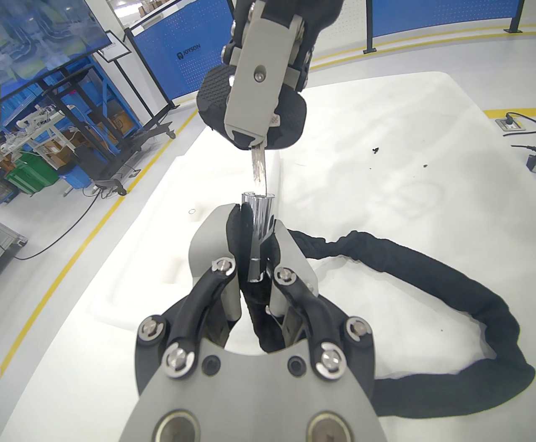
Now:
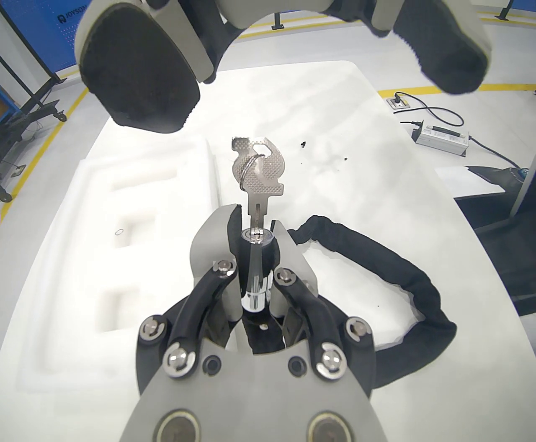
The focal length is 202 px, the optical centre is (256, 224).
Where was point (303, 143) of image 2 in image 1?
[375, 149]
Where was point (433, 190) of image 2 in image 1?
[533, 210]
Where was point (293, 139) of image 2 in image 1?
[364, 147]
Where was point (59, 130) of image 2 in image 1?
[168, 145]
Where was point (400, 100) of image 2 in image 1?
[513, 121]
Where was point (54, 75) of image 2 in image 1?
[170, 102]
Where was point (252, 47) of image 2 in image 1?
[341, 72]
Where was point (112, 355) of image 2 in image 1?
[163, 303]
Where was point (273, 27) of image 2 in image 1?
[364, 51]
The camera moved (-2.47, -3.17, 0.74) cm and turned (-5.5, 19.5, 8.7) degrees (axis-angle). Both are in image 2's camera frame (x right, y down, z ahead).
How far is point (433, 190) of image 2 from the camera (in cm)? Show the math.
Same point in image 1: (533, 210)
Lens distortion: too large to triangulate
Depth ≈ 27.0 cm
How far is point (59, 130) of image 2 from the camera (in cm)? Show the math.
Same point in image 1: (168, 145)
Lens distortion: too large to triangulate
Depth ≈ 170.5 cm
